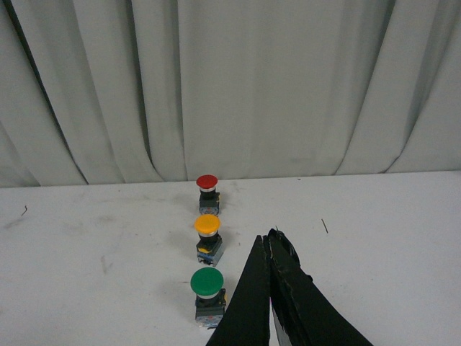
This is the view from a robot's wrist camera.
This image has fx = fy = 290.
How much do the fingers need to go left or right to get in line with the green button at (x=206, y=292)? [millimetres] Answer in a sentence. To be in line with the green button at (x=206, y=292), the fingertips should slide 36 millimetres to the left.
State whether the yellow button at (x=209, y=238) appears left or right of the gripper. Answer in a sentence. To grasp the yellow button at (x=209, y=238), the jaws have to slide left.
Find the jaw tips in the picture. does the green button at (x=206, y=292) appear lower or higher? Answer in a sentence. In the picture, the green button at (x=206, y=292) appears lower than the jaw tips.
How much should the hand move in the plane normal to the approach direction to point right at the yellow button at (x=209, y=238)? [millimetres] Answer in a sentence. The sideways and vertical offset from the gripper's axis to the yellow button at (x=209, y=238) is 41 millimetres to the left and 220 millimetres down.
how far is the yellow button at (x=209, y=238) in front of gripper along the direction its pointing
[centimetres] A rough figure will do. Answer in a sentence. Moving straight along its axis, the tool tip reaches the level of the yellow button at (x=209, y=238) after 24 centimetres.
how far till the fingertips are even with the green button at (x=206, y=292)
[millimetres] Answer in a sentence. Along the tool axis, the green button at (x=206, y=292) sits beyond the tool tip by 135 millimetres.
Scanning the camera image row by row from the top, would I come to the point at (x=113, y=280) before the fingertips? No.
